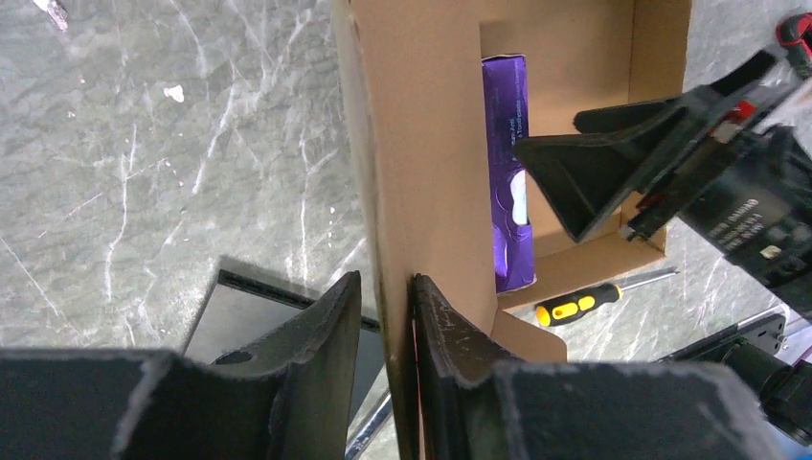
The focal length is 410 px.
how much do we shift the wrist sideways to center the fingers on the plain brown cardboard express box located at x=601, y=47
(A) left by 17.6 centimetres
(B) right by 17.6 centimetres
B
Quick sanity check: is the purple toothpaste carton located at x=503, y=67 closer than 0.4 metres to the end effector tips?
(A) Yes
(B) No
A
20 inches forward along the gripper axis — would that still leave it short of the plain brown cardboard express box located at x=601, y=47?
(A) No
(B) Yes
A
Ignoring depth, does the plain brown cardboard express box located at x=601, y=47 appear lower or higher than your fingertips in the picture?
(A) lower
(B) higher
B
